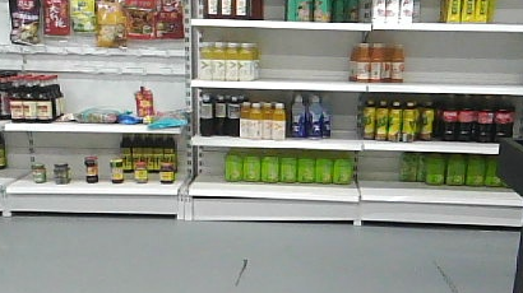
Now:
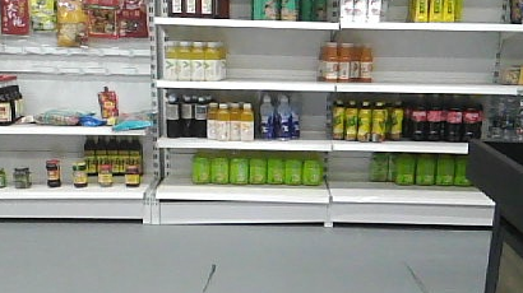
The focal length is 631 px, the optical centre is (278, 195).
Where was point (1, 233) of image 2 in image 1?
[42, 227]
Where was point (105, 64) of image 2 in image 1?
[142, 64]
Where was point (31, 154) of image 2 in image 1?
[70, 151]
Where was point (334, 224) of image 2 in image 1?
[364, 223]
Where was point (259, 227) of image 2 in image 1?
[290, 224]
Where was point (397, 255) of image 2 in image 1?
[426, 254]
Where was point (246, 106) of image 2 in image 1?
[278, 105]
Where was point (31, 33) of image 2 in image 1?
[72, 34]
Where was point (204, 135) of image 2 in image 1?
[237, 134]
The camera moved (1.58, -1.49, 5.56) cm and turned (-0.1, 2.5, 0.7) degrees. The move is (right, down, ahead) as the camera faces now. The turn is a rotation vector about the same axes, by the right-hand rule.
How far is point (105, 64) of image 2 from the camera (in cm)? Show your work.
Match in image 1: (142, 64)
Lens distortion: small
With the camera's turn undone = (142, 64) rotated by (0.1, -2.5, -0.7) degrees = (111, 63)
Shift in x = 111 − 105 = 6 px, too small to triangulate
Depth ≈ 330.7 cm
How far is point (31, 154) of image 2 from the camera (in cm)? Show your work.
Match in image 1: (70, 151)
Lens distortion: small
With the camera's turn undone = (70, 151) rotated by (0.1, -2.5, -0.7) degrees = (38, 152)
Shift in x = 38 − 31 = 7 px, too small to triangulate
Depth ≈ 341.6 cm
